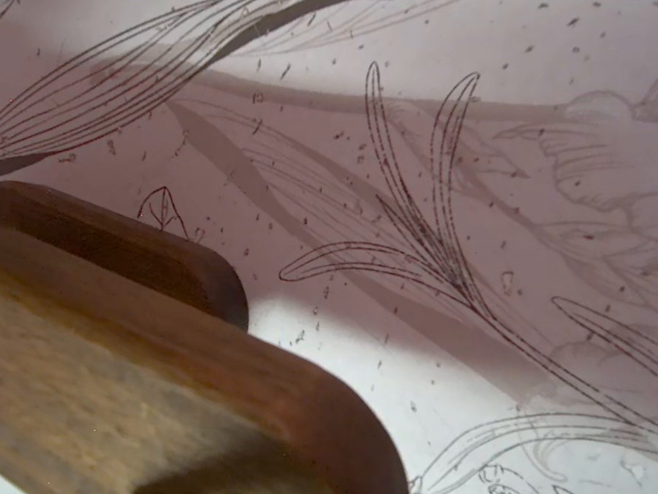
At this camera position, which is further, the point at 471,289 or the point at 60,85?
the point at 60,85

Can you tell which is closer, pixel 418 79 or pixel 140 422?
pixel 140 422

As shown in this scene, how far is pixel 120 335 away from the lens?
0.087 metres

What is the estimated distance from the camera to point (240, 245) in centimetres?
17.7

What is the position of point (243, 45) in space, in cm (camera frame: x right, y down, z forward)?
(-3.2, -6.8, 17.8)

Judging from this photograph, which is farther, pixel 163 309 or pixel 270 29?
pixel 270 29

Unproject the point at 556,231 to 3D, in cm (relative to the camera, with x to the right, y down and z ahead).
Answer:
(6.3, -0.4, 15.0)

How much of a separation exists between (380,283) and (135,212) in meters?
0.099

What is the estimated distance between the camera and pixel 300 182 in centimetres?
17.1

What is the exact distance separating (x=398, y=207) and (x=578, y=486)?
88mm

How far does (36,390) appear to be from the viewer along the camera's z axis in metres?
0.095

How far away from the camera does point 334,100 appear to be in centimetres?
16.8

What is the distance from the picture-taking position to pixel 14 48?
0.683ft

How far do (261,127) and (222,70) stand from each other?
0.026 meters

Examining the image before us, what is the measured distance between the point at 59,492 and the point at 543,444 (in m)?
0.127

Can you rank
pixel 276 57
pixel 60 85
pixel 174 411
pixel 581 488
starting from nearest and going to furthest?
1. pixel 174 411
2. pixel 581 488
3. pixel 276 57
4. pixel 60 85

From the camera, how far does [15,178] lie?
207mm

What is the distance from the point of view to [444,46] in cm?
16.0

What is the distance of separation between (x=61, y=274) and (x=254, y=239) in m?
0.081

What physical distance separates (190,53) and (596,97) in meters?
0.134

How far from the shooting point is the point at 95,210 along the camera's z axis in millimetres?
190

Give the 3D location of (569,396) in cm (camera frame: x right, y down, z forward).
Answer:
(6.5, 3.9, 14.9)

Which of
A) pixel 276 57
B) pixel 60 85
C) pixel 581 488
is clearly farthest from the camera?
pixel 60 85
